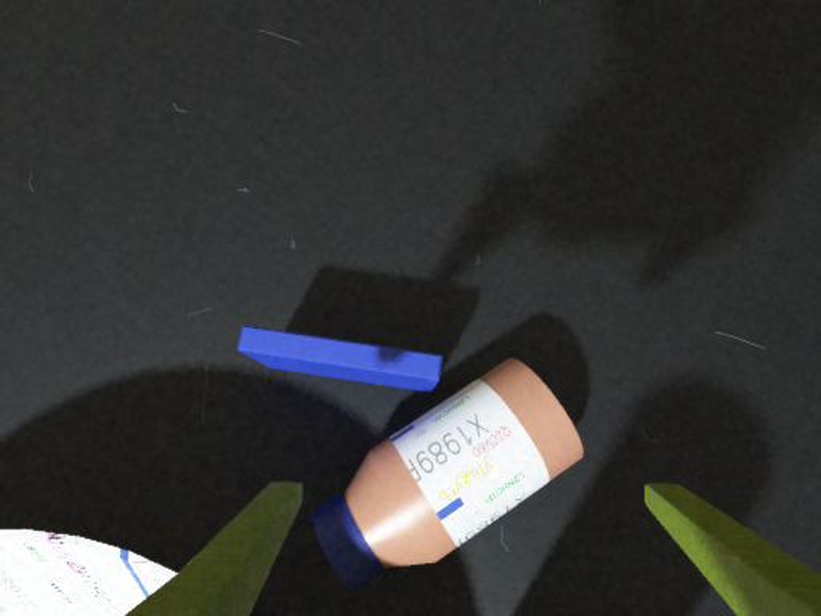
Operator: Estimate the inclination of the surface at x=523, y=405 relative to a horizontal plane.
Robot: 17°
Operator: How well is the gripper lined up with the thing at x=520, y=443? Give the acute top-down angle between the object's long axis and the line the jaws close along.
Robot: 33°
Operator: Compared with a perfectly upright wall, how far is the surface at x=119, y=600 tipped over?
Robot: 38°
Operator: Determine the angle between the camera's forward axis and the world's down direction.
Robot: 14°
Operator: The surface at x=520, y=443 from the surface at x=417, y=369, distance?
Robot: 1.6 inches
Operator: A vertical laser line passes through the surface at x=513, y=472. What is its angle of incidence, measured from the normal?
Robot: 27°
